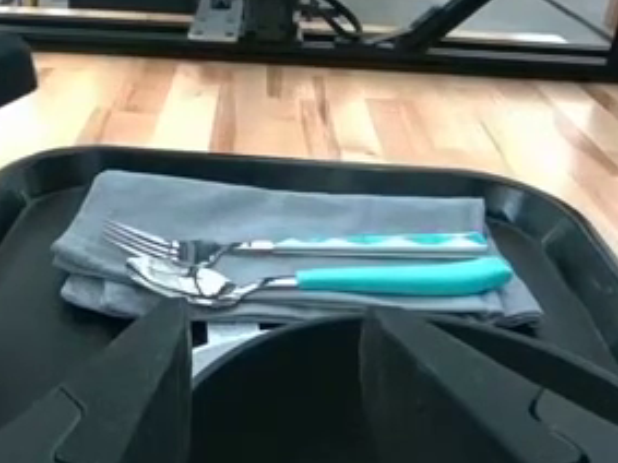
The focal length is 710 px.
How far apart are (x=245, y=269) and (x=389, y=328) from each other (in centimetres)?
27.6

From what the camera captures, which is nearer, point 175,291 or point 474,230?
point 175,291

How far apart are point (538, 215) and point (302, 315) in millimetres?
199

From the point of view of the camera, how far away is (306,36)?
29.58 inches

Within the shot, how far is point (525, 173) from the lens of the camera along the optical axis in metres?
0.565

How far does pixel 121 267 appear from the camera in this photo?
0.355m

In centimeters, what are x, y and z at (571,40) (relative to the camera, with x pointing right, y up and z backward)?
(28.5, 21.2, -81.6)

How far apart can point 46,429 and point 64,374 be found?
0.267 m

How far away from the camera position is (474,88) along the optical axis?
2.369 ft

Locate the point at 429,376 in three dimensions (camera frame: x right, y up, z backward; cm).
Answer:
(1.3, -1.6, -8.2)

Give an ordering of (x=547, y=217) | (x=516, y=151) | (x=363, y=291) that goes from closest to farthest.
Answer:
(x=363, y=291)
(x=547, y=217)
(x=516, y=151)

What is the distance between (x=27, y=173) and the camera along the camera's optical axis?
17.09 inches

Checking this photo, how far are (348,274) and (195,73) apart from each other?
390mm

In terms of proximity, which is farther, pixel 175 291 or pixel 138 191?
pixel 138 191

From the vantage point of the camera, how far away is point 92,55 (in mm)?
698

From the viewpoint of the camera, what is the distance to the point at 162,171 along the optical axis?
47.1cm

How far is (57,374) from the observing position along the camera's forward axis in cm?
31.1

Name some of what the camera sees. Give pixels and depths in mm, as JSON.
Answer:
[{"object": "spoon", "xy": [339, 278], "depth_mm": 362}]
